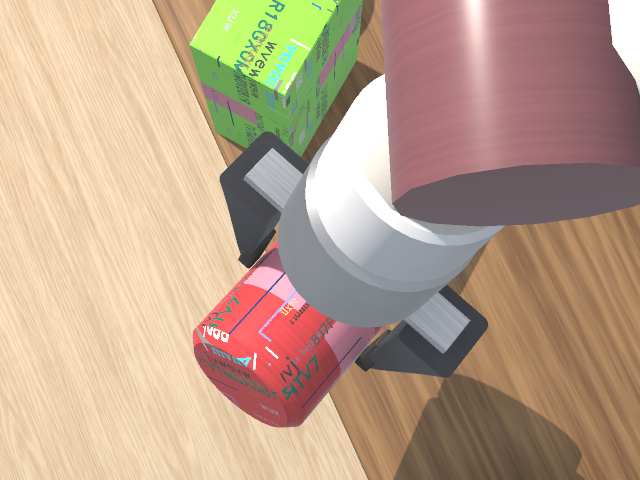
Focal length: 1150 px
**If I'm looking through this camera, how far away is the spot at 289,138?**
28.4 inches

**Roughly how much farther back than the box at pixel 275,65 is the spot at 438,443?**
5.1 inches

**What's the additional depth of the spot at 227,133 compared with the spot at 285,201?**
10.6 inches

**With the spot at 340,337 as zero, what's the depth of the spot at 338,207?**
-5.8 inches

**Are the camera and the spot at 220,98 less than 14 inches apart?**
no

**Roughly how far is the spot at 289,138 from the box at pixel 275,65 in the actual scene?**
3.5 inches

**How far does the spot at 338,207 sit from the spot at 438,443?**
14.5 inches

